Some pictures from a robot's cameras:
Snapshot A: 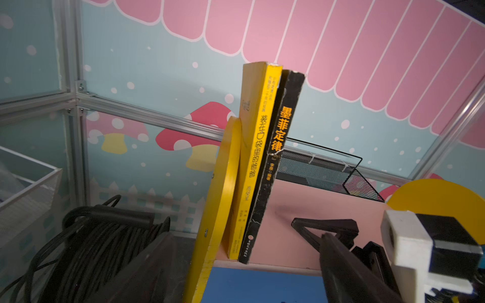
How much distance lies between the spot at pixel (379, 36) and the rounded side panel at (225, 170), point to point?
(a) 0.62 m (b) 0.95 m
(a)
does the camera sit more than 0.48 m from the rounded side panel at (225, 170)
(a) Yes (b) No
(b)
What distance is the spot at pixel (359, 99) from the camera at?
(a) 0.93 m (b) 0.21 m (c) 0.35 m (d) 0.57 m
(d)
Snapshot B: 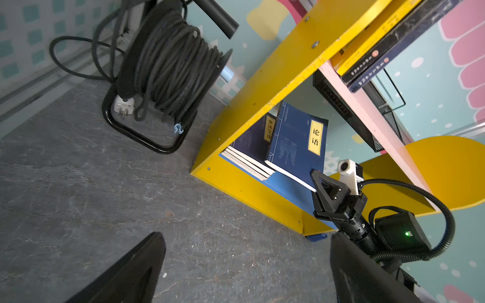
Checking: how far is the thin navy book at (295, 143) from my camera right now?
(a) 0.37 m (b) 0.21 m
(a)
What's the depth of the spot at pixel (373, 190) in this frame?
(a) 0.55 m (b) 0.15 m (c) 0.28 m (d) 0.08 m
(a)
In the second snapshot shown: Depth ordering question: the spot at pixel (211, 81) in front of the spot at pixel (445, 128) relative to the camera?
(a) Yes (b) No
(a)
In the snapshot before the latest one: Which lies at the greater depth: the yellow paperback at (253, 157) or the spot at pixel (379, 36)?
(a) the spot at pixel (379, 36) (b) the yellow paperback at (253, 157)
(a)
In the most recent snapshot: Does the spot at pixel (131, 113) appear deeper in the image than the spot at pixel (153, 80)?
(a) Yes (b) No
(a)
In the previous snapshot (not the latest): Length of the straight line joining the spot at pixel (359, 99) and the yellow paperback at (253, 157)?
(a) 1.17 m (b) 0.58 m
(b)
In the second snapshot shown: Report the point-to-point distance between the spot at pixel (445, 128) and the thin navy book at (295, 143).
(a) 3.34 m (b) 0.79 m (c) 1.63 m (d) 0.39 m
(b)
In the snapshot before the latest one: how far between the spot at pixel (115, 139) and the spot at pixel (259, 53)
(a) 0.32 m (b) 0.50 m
(b)
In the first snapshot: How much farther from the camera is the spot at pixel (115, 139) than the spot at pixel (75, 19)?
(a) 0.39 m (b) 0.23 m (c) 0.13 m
(c)
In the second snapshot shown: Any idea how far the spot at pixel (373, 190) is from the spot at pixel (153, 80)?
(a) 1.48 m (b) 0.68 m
(b)
